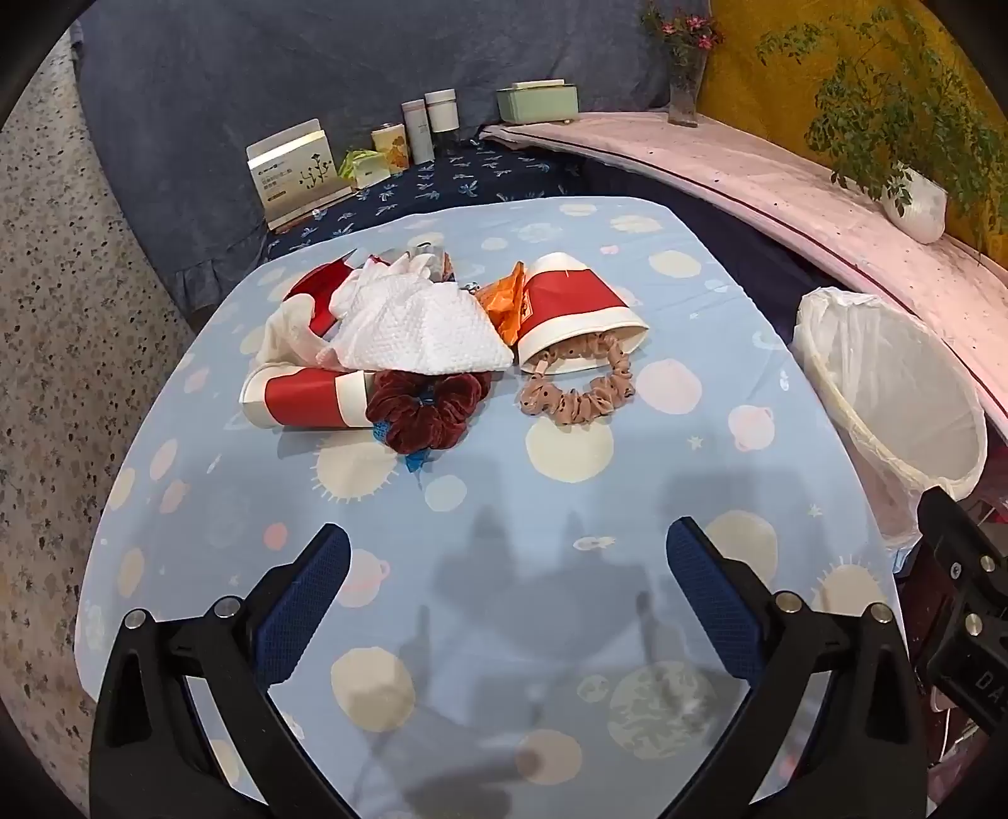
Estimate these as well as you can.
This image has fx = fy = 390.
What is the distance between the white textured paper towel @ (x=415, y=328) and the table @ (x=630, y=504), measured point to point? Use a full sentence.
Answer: Going straight from the white textured paper towel to the table covers 16.4 cm.
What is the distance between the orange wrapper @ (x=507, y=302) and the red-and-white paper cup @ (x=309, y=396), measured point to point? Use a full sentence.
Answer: Going straight from the orange wrapper to the red-and-white paper cup covers 14.2 cm.
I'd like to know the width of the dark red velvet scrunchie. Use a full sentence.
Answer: In reality, the dark red velvet scrunchie is 6.6 cm wide.
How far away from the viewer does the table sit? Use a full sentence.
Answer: The distance between the lens and the table is 19.8 cm.
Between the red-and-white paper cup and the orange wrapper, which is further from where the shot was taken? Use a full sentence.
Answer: As for the orange wrapper and the red-and-white paper cup, the farther away is the orange wrapper.
